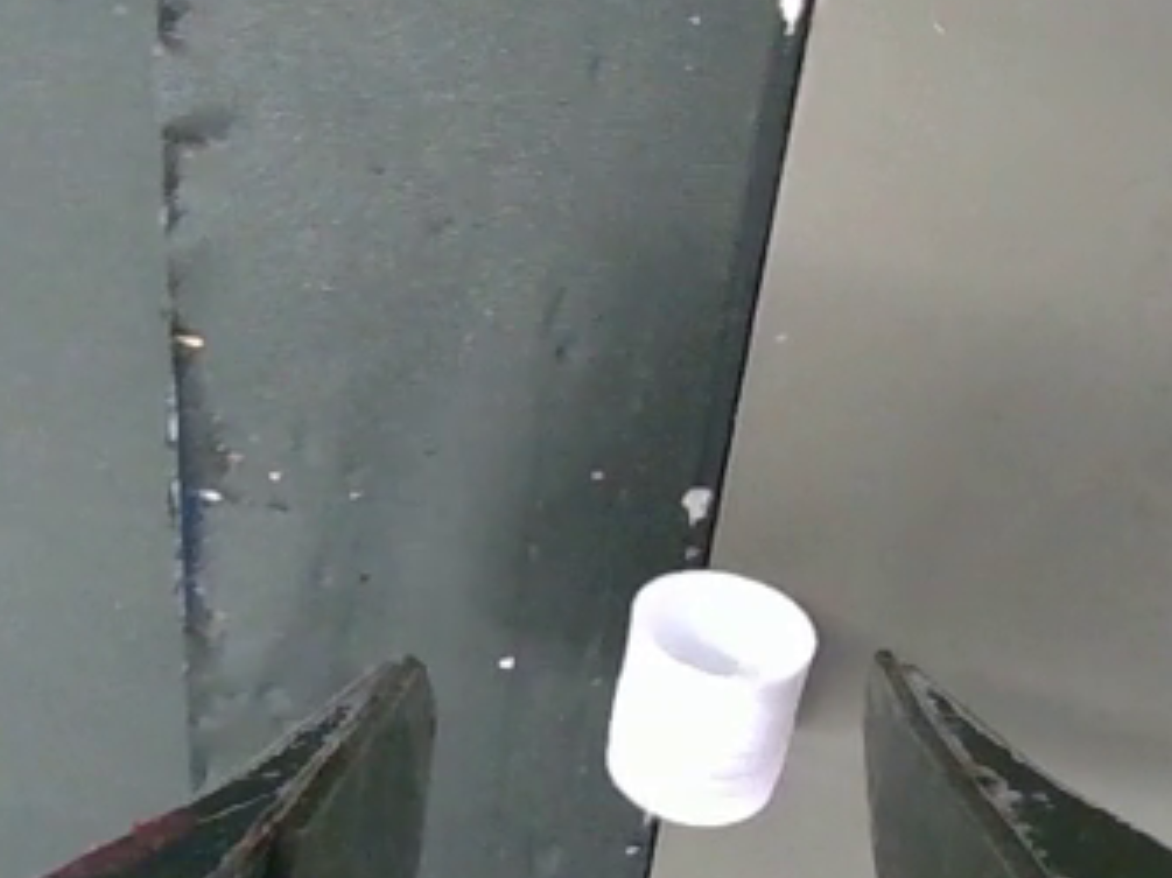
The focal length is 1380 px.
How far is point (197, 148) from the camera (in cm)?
14.2
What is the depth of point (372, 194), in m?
0.141
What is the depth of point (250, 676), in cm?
17.6
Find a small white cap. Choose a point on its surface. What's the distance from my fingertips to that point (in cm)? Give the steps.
Where the fingertips would meet: at (647, 695), depth ≈ 14.9 cm
Small white cap: at (718, 662), depth ≈ 14.8 cm
Ahead = object depth - fingertip depth = 14.8 - 14.9 = -0.1 cm
Right of the fingertips ≈ 0.8 cm
Down from the fingertips ≈ -0.4 cm
Straight-line distance = sqrt(ahead^2 + right^2 + down^2) = sqrt((-0.1)^2 + 0.8^2 + (-0.4)^2) = 0.9 cm
